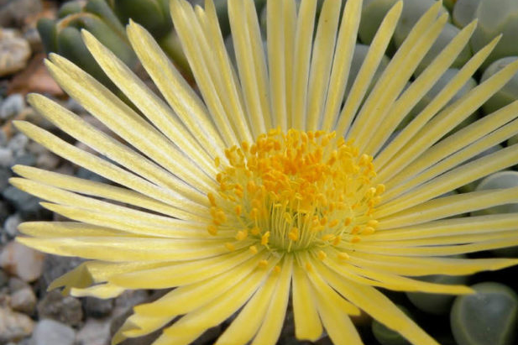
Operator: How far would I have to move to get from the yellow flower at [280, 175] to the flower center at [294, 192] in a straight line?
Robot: 0.1 in
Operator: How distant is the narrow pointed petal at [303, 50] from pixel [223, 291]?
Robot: 1.2 in
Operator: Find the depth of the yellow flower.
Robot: 5.0 in
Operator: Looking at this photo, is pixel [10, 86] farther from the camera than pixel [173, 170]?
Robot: Yes
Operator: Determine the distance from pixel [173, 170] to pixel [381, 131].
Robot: 0.9 in
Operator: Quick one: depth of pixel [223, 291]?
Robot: 4.5 in
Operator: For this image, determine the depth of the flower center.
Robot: 5.0 in
